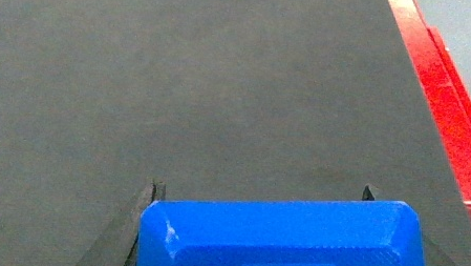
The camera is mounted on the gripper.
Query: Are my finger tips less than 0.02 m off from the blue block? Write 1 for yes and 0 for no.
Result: 0
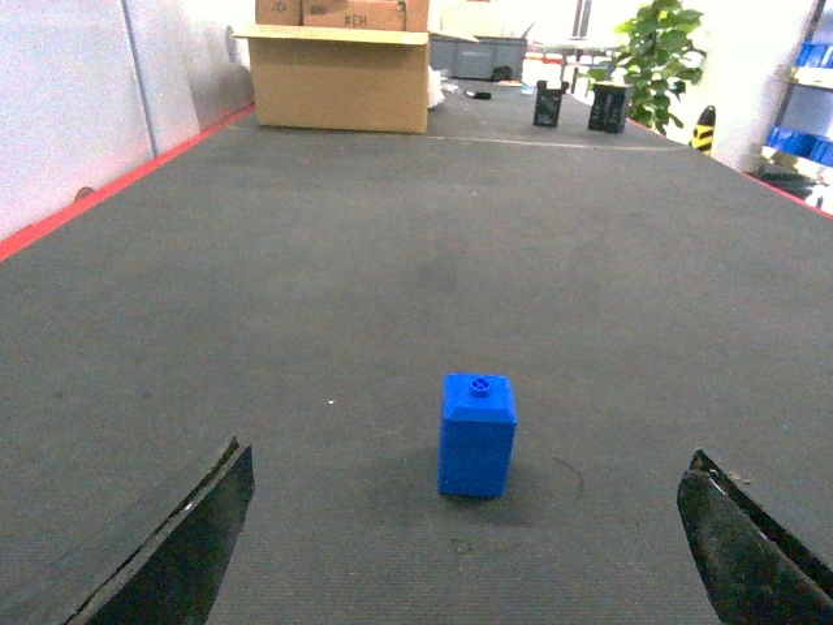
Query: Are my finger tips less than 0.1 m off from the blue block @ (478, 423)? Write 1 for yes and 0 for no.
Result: 0
